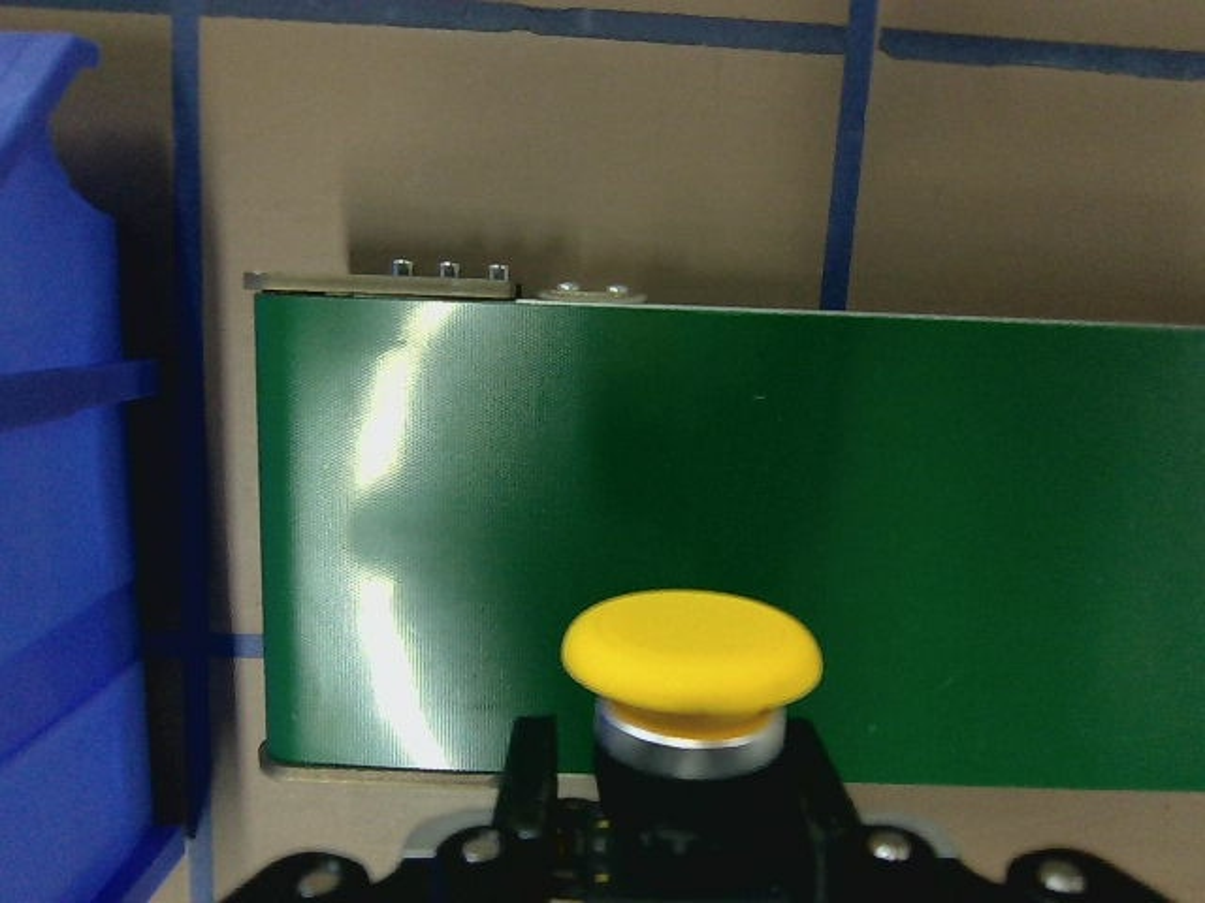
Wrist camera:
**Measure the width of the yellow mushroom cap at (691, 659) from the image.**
About 4.3 centimetres, judging by the image.

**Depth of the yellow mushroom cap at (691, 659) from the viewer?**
I'd estimate 13.8 centimetres.

